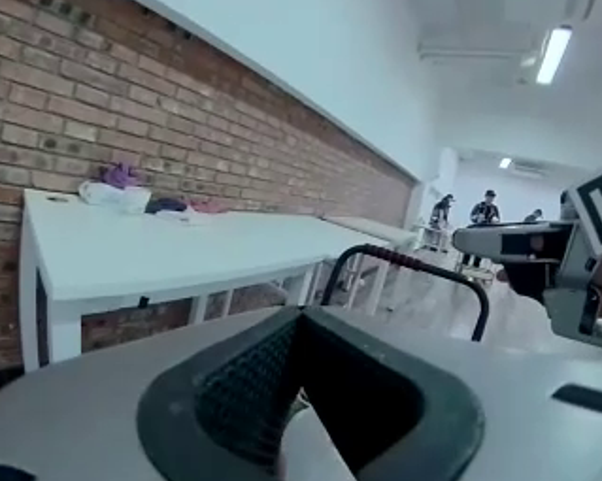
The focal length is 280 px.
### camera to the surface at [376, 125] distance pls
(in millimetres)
Around 2183 mm.

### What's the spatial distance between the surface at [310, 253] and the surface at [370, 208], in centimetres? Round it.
Around 219 cm.

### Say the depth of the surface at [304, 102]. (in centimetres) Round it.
Around 147 cm.

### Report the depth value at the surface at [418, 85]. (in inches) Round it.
Around 113 in.

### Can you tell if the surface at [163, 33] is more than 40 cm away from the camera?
Yes.

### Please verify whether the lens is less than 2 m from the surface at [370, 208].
No.

